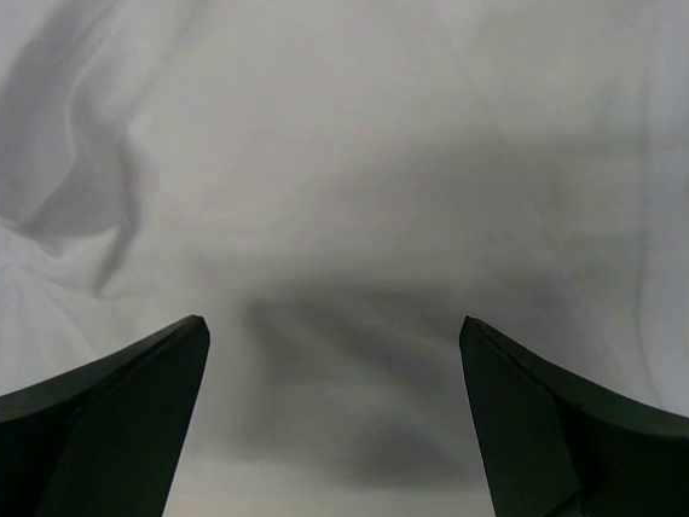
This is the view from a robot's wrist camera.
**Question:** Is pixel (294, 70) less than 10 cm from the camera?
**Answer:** no

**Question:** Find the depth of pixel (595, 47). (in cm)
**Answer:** 13.9

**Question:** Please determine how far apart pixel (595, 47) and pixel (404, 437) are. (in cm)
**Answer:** 14.6

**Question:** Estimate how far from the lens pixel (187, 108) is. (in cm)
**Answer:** 16.4

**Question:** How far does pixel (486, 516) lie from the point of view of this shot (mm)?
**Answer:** 181

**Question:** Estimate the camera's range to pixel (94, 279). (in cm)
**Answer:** 18.5

